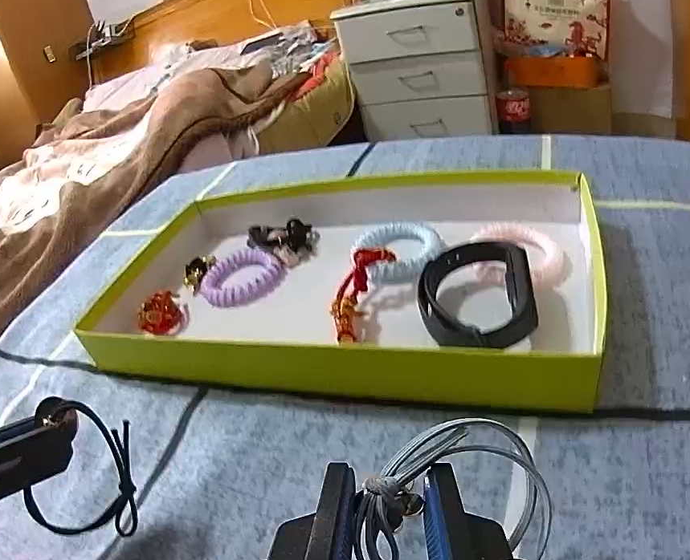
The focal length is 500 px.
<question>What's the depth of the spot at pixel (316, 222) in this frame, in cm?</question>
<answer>34.3 centimeters</answer>
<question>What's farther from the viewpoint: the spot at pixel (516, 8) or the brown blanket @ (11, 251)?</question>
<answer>the spot at pixel (516, 8)</answer>
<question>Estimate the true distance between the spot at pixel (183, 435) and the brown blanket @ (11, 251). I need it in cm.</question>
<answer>71.9 centimeters</answer>
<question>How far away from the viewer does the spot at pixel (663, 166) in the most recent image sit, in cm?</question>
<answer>30.8 centimeters</answer>
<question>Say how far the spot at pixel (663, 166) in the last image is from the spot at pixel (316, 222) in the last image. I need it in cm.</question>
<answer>26.0 centimeters</answer>
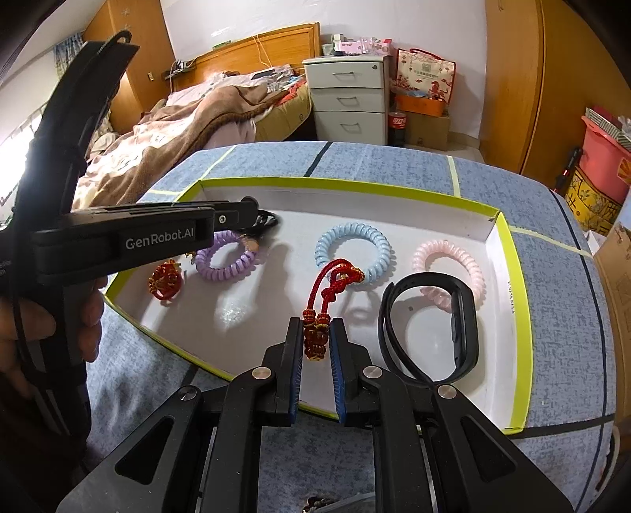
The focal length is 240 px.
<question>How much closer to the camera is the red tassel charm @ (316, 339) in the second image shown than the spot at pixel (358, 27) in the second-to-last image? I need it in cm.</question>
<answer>114.9 centimeters</answer>
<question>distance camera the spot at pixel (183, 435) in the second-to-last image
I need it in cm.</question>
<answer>21.7 centimeters</answer>
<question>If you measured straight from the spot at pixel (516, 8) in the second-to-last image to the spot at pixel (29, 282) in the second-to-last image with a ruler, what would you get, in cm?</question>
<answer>149.4 centimeters</answer>
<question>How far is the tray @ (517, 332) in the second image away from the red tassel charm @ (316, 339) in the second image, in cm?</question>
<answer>11.3 centimeters</answer>
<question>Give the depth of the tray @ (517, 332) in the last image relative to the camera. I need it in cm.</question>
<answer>9.5 centimeters</answer>
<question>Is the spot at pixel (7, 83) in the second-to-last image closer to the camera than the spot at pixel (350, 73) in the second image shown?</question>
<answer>no</answer>
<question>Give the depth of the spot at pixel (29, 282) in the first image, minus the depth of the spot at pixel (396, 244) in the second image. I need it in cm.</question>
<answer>43.9 centimeters</answer>
